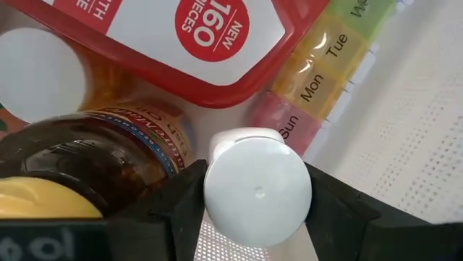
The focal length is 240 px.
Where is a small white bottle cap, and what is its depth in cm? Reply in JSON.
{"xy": [257, 185], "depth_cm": 8.2}
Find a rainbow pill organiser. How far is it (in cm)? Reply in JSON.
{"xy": [330, 61], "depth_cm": 16.1}
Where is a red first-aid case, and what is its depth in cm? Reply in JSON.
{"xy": [207, 47], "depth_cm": 9.4}
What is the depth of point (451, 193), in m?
0.109
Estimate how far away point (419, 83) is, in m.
0.160
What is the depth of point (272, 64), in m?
0.102
